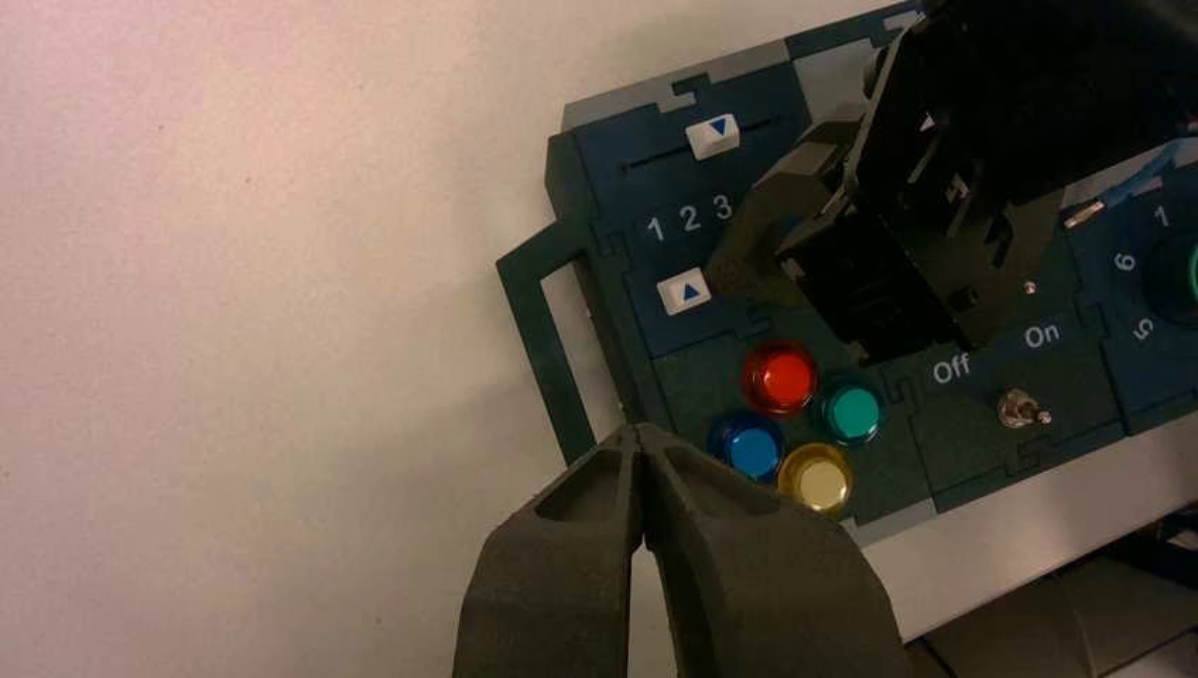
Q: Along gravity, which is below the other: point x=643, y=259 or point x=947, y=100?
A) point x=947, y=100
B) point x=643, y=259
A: B
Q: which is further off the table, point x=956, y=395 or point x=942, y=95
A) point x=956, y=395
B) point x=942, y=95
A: B
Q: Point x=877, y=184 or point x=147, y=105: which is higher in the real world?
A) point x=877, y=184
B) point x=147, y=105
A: A
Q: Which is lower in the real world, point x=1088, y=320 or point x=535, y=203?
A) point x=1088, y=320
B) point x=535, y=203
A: B
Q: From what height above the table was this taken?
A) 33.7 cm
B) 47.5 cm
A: A
